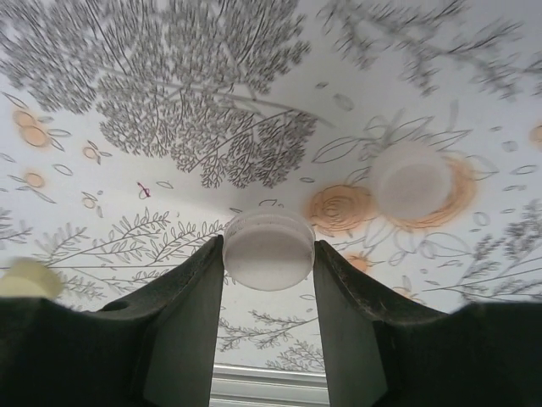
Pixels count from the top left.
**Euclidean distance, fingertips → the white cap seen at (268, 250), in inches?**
Around 0.5in, I'd say.

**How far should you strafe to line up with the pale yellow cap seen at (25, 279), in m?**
0.135m to the left to line up with the pale yellow cap seen at (25, 279).

